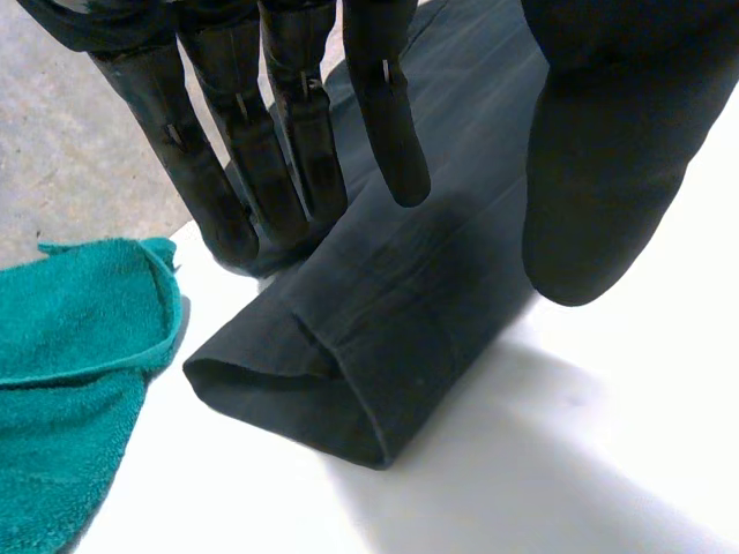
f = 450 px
1. Which is farther away in this picture, the spot at column 559, row 536 or the spot at column 169, row 336? Tell me briefly.
The spot at column 169, row 336.
2. How far is the spot at column 288, row 471 from me, looking through this camera? (in centimeters) Tell me briefly.
17.5 cm from the camera.
3. The spot at column 207, row 335 and the spot at column 372, row 502: which is further from the camera? Tell me briefly.
The spot at column 207, row 335 is more distant.
4. Find the difference in distance from the camera, the spot at column 87, row 269 versus the spot at column 290, row 434. (in centimeters) Tell me briefly.
Something like 12.3 cm.
5. how far the spot at column 559, row 536 from the spot at column 288, row 471
(in centimeters) Tell me briefly.
The distance is about 10.0 cm.
